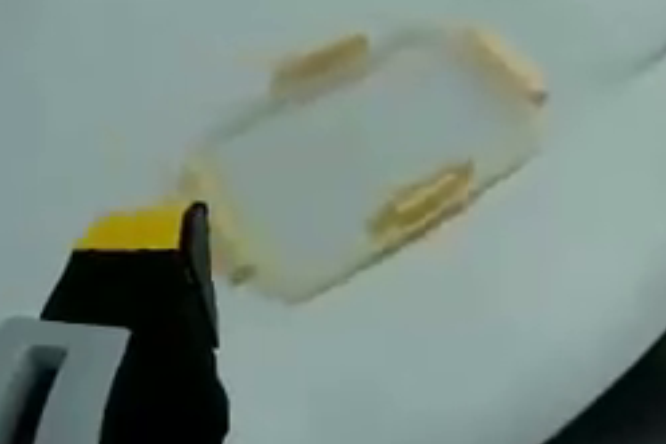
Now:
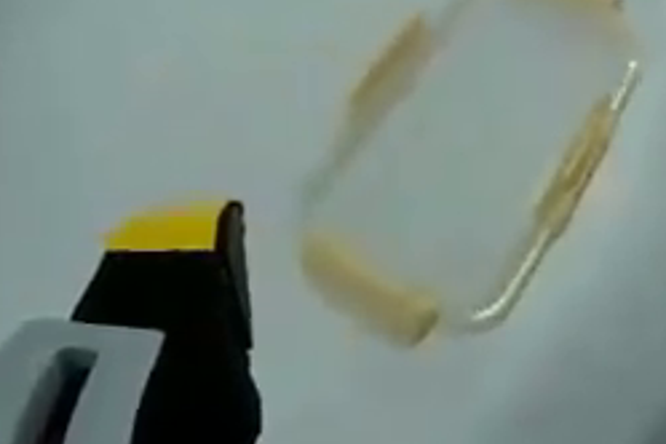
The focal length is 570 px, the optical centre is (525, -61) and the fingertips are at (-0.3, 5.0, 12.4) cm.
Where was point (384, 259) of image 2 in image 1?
[240, 209]
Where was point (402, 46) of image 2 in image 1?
[338, 52]
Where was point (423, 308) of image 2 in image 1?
[246, 262]
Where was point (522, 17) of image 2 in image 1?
[447, 77]
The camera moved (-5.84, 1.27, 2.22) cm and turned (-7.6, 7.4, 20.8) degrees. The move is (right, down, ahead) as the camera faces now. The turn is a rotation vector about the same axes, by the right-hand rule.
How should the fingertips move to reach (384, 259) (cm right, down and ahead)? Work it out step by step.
Match in image 1: (240, 209)
Lens distortion: too large to triangulate
Depth ≈ 21.1 cm
Right of the camera ≈ -6.1 cm
Down from the camera ≈ 13.7 cm
From the fingertips = (right, down, depth) − fingertips = (-6.1, 13.7, 21.1) − (-0.3, 5.0, 12.4) = (-5.8, 8.7, 8.7) cm
Between the fingers? no
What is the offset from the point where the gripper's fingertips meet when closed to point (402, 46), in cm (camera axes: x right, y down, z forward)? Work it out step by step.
Match in image 1: (338, 52)
Lens distortion: small
With the camera's turn undone = (338, 52) rotated by (7.6, -7.4, -20.8) degrees = (301, 53)
Parallax in x = 301 − 402 = -101 px
Pixels from centre = 301 − 525 = -224 px
Depth = (focal length × move right − pixels from centre × move ahead) / parallax = (570 × (-5.84) − (-224) × 2.22) / (-101) = (-3328.8 − (-497.28)) / (-101) = -2831.52 / (-101) = 28.0 cm
Right of the camera ≈ -6.2 cm
Down from the camera ≈ 5.4 cm
From the fingertips = (right, down, depth) − fingertips = (-6.2, 5.4, 28.0) − (-0.3, 5.0, 12.4) = (-5.9, 0.4, 15.6) cm
Between the fingers? no
